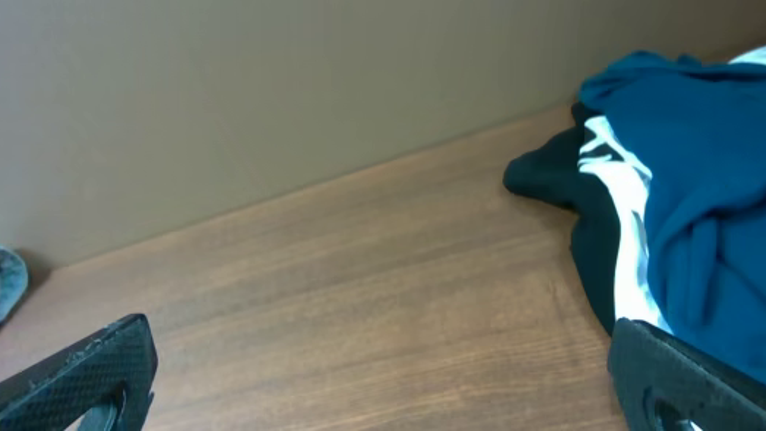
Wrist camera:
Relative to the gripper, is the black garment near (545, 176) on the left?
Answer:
nope
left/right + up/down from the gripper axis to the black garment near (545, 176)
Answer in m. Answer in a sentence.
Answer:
Aligning the claw with the black garment near (545, 176) in gripper coordinates takes 0.138 meters right and 0.119 meters down.
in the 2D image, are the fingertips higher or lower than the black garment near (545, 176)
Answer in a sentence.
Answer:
The fingertips are lower in the 2D image.
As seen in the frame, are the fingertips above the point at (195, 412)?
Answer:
Yep.
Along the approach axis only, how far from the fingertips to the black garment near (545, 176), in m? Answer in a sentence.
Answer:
Along where the gripper points, the separation between its tips and the black garment near (545, 176) is 0.322 meters.
